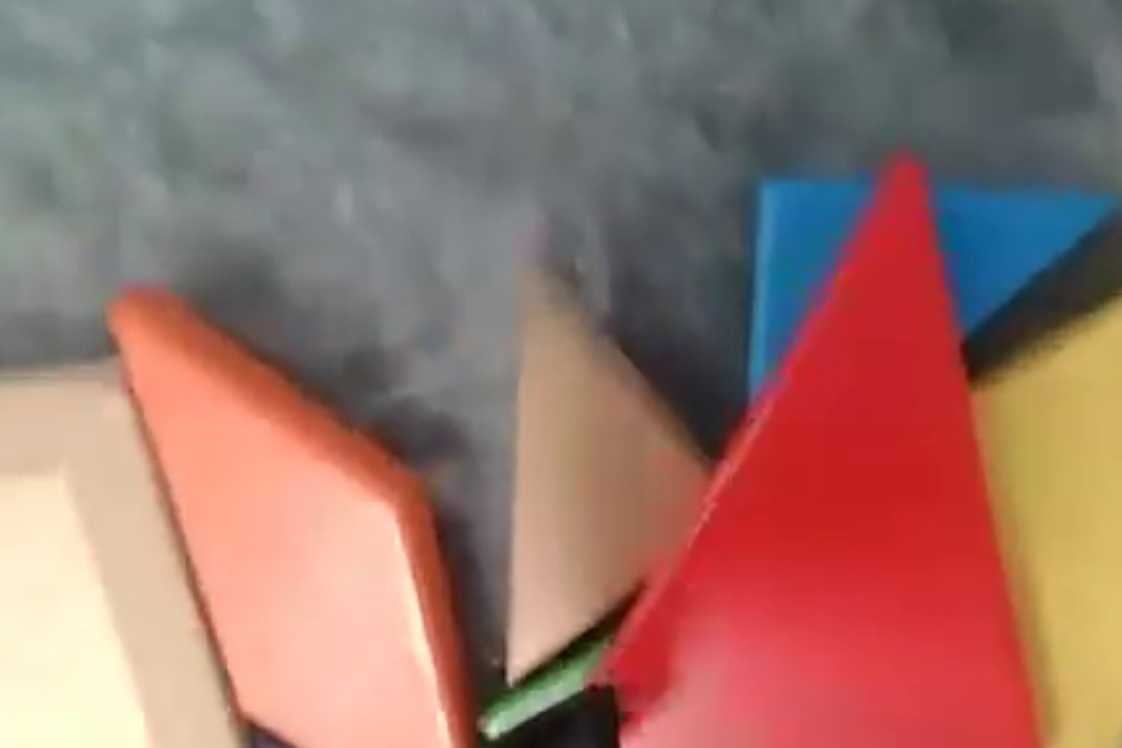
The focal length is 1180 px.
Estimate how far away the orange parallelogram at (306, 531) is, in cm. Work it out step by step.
Real size ≈ 2.9 cm
Endpoints: (193, 569), (426, 491)
Size in pixels = √((426 - 193)² + (569 - 491)²) = 246 px
Distance from the camera = focal length · real size / size in pixels = 1180 · 2.9 / 246 = 13.9 cm
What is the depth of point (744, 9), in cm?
11.6
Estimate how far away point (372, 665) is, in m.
0.14
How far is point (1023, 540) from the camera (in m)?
0.12
